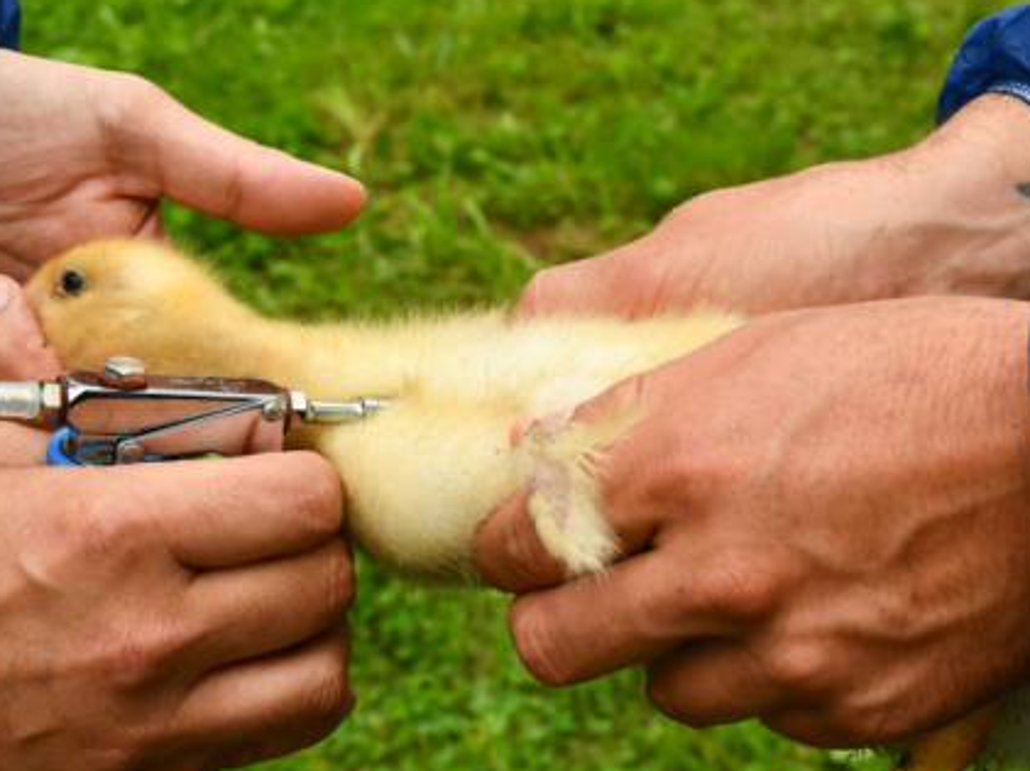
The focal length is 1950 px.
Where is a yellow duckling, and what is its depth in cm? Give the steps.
Location: (404, 368)
Opposite edges: (28, 290), (595, 451)
Size in pixels = √((595 − 28)² + (451 − 290)²) = 589 px
Physical size ≈ 9.5 cm
Depth = focal length × physical size / size in pixels = 1950 × 9.5 / 589 = 31.5 cm
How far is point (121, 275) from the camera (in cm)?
34.0
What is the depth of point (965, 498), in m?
0.248
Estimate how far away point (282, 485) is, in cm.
26.4
